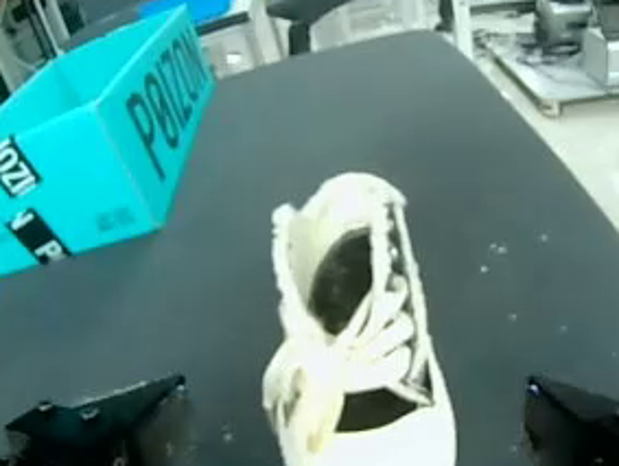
How far is the surface at (x=263, y=460) away from the shoe located at (x=351, y=368)? Tell me briefly. Answer: Close to 10.5 centimetres.
How far is the surface at (x=357, y=68) away from the surface at (x=73, y=243)? Tell me briefly. Answer: Close to 47.0 centimetres.
How far is the surface at (x=29, y=333) away from the surface at (x=149, y=224)? Tell me briefly. Answer: Close to 18.0 centimetres.
How far is the surface at (x=565, y=31) away from the surface at (x=488, y=62)? Tell me briefly. Answer: Close to 45.7 centimetres.
Compute the depth of the shoe located at (x=351, y=368) in camera coordinates. Answer in a sentence. Answer: That's 21.2 centimetres.
